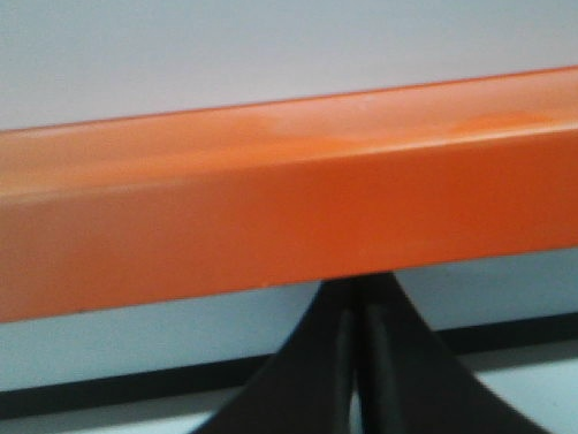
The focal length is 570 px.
left or right of the gripper, the orange bar at (x=142, y=210)? Use a full sentence.
Aligning the TCP with the orange bar at (x=142, y=210) requires a shift to the left.
vertical distance from gripper axis to the orange bar at (x=142, y=210) (end-effector frame)? Report lengths in inches. Use a full sentence.
The TCP, moving up or down in the tool frame to center on the orange bar at (x=142, y=210), needs to go 1.4 inches up.
